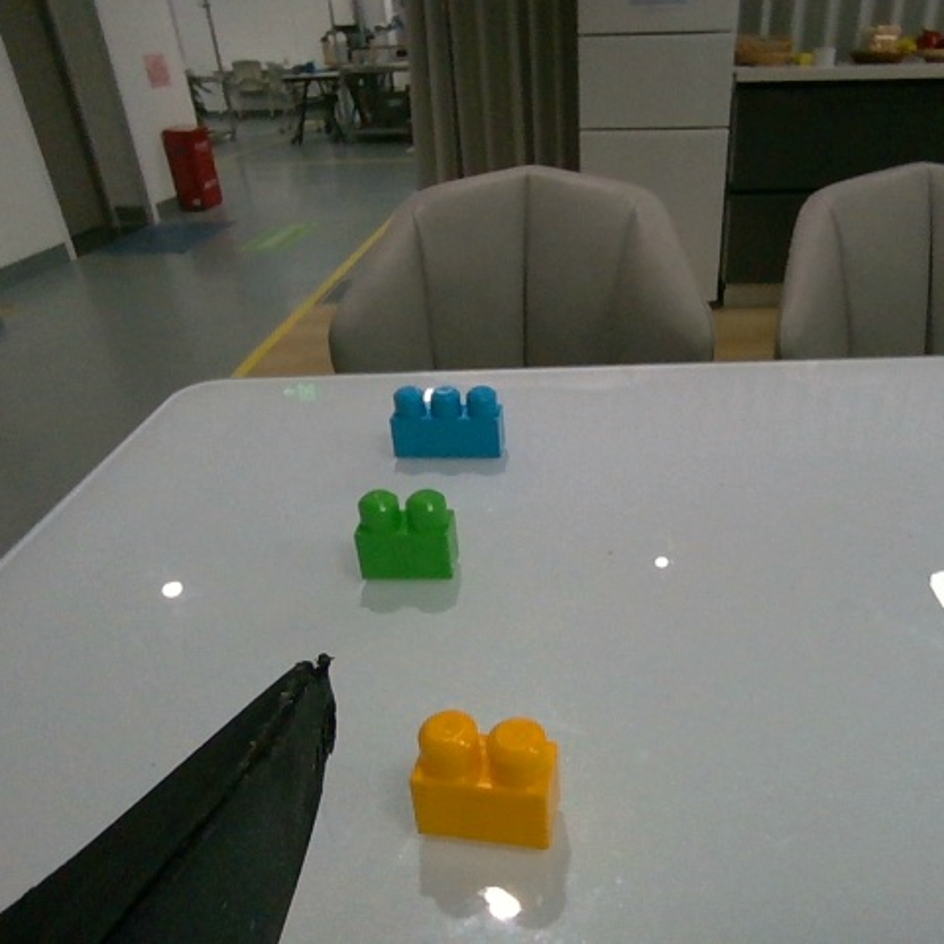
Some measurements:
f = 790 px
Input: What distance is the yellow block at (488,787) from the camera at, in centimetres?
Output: ~34.9 cm
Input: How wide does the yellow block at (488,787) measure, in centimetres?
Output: ~6.5 cm
